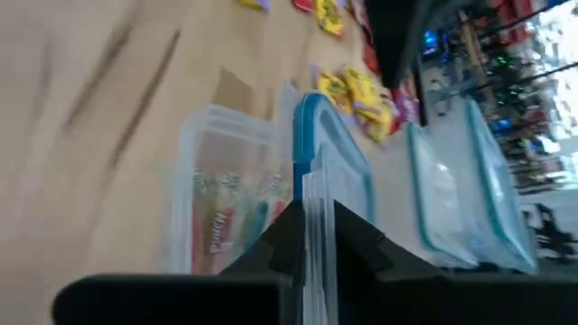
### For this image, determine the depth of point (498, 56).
approximately 3465mm

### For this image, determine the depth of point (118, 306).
approximately 34mm

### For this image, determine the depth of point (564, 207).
approximately 3268mm

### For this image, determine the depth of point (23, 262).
approximately 144mm

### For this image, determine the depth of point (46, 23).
approximately 177mm

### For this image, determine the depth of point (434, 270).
approximately 57mm

